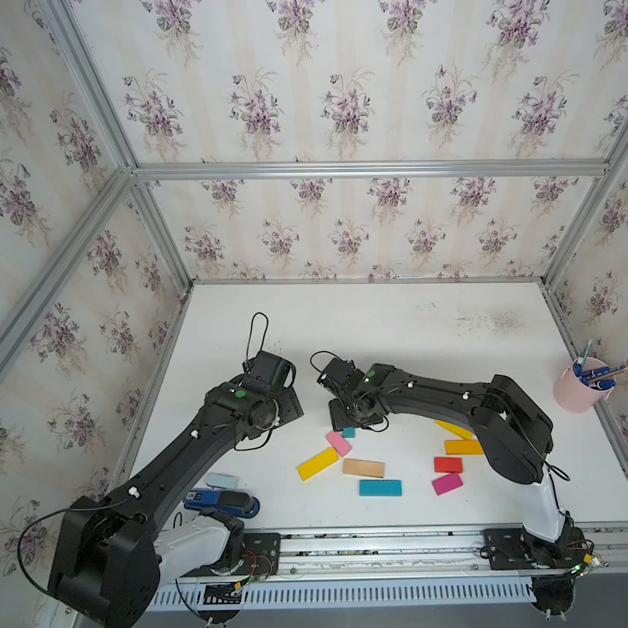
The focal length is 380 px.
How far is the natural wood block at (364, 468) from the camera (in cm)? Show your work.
Real size ≈ 9.4 cm
Opposite edges: (343, 465), (384, 470)
Size in the image = √((384 − 343)² + (470 − 465)²) = 41 px
Depth = focal length × real size / size in the image = 380 × 9.4 / 41 = 87.1 cm
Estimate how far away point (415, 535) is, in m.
0.783
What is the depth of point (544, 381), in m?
0.972
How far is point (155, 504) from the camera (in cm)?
42.7
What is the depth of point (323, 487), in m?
0.832
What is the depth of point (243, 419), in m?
0.557
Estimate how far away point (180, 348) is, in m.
1.064
